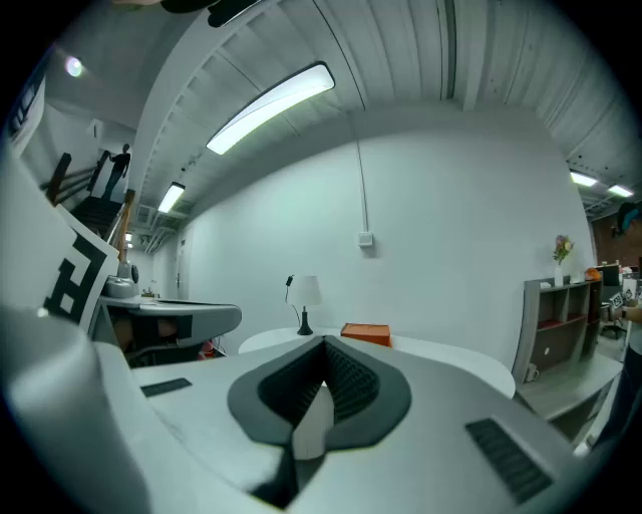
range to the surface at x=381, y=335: 25.7 inches
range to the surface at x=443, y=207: 29.2 inches
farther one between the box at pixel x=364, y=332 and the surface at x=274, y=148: the surface at x=274, y=148
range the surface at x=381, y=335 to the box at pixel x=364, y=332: 3.5 inches
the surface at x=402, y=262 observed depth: 32.9 inches
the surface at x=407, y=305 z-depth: 31.2 inches
